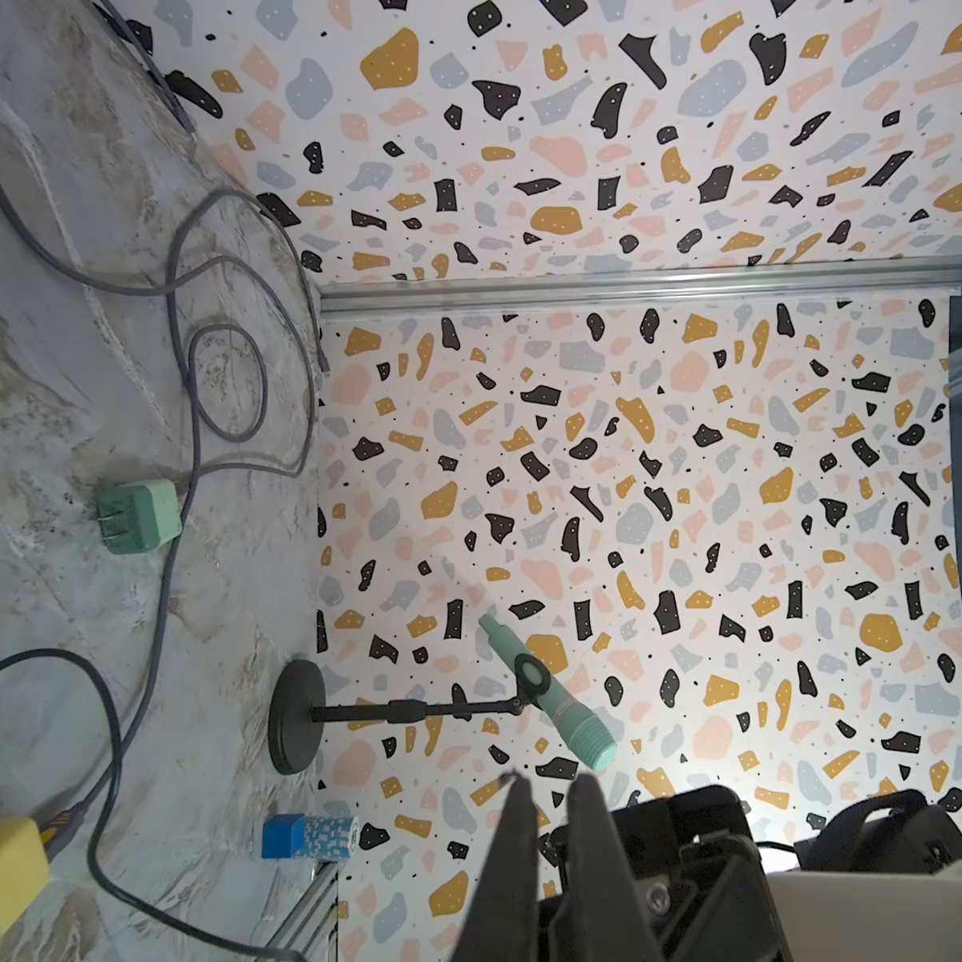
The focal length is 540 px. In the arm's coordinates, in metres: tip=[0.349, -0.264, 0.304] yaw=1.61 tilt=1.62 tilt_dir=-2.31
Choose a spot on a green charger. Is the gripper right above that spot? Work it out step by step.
Green charger: pixel (138, 515)
Where the gripper would land: left of the image
Offset right in the image ≈ -0.141 m (as if seen from straight overhead; perspective puts the point's pixel right of the landing spot)
Offset up in the image ≈ 0.233 m
Image right, in the arm's axes = (cos(yaw), sin(yaw)) = (cos(1.61), sin(1.61)) = (-0.039, 0.999)
Image up, in the arm's axes = (-sin(yaw), cos(yaw)) = (-0.999, -0.039)
Move = offset right · image right + offset up · image up = -0.141 · (-0.039, 0.999) + 0.233 · (-0.999, -0.039) = (-0.227, -0.150) m
New position = tip + move = (0.349, -0.264) + (-0.227, -0.150) = (0.122, -0.414) m
Length of the move = √((-0.227)² + (-0.150)²) = 0.272 m
Lined up (within 0.02 m)? 0.272 ≥ 0.02, so no
